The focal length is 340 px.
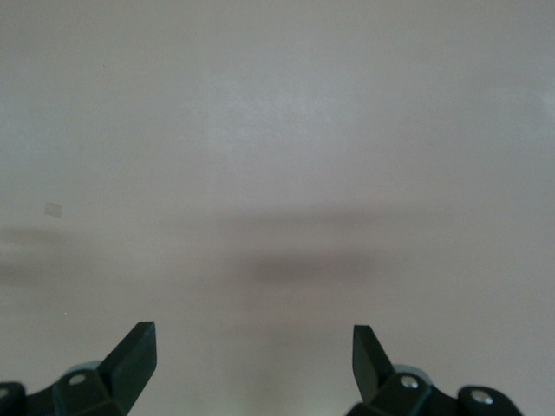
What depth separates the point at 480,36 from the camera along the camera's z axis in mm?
520

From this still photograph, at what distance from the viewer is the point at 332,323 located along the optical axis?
602mm

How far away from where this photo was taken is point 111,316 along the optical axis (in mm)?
612

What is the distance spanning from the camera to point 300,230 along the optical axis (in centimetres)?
57.7

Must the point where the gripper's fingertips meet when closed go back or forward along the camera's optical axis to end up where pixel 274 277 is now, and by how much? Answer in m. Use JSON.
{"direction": "forward", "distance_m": 0.427}

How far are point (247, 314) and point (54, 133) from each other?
1.493 feet

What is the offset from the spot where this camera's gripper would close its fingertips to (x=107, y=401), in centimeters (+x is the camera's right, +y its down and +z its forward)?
(-3.9, -0.4, -6.8)

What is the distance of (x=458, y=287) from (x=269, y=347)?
13.93 inches

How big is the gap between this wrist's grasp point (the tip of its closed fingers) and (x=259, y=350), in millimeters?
493

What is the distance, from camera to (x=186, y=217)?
579 mm

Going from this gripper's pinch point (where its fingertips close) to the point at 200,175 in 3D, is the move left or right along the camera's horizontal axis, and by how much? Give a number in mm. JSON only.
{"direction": "left", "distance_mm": 123}

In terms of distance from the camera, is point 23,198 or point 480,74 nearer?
point 480,74

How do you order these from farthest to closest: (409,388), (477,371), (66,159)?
1. (477,371)
2. (66,159)
3. (409,388)

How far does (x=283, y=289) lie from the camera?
0.594 m

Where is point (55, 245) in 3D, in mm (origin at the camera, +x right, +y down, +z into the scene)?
(-401, 65, 594)

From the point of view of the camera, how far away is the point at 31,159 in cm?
57.1

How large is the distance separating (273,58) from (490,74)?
346mm

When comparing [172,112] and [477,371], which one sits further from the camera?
[477,371]

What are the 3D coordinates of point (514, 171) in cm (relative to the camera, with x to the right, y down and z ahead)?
(39.0, -6.3, 55.1)

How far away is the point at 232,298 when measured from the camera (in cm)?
60.0

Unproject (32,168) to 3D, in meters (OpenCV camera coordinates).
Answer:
(-0.427, -0.071, 0.574)

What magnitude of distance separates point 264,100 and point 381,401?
506 millimetres

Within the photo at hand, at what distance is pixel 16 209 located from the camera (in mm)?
586

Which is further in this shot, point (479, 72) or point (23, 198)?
point (23, 198)

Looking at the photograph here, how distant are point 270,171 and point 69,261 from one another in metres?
0.395

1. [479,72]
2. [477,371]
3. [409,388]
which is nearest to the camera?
[409,388]

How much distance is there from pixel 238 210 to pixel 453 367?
0.485 metres
